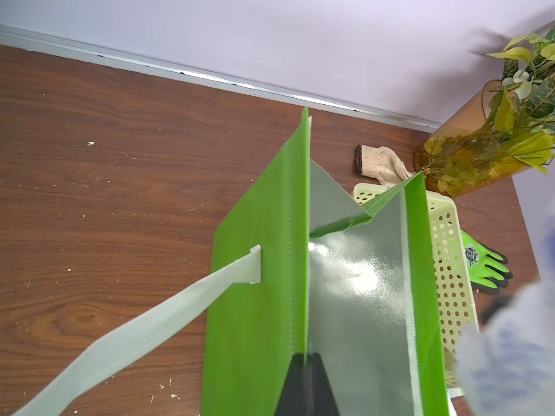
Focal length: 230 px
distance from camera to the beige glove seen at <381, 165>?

480 mm

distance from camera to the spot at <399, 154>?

528 mm

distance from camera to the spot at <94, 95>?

414 mm

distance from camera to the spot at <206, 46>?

443 mm

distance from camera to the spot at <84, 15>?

409 mm

